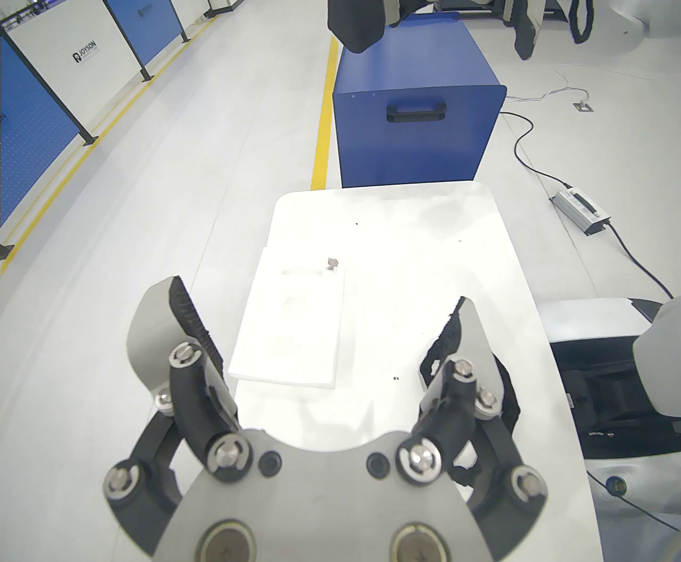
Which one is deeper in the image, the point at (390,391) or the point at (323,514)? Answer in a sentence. Seen from the camera, of the point at (323,514) and the point at (390,391) the further one is the point at (390,391).
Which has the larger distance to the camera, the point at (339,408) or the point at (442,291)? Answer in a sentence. Of the point at (339,408) and the point at (442,291), the more distant from the viewpoint is the point at (442,291).
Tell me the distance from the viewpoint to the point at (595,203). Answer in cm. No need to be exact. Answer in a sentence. In camera coordinates, the point at (595,203) has a depth of 122 cm.
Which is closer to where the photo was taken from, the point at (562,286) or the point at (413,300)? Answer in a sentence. Between the point at (562,286) and the point at (413,300), the one more in the foreground is the point at (413,300).
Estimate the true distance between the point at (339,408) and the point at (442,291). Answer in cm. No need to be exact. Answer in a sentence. The estimated distance from the point at (442,291) to the point at (339,408) is 32 cm.
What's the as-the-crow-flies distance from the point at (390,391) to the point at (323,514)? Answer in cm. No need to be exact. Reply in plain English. Straight-line distance, the point at (390,391) to the point at (323,514): 45 cm.
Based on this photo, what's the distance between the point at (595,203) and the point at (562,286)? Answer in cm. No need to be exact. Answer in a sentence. The distance from the point at (595,203) to the point at (562,286) is 54 cm.
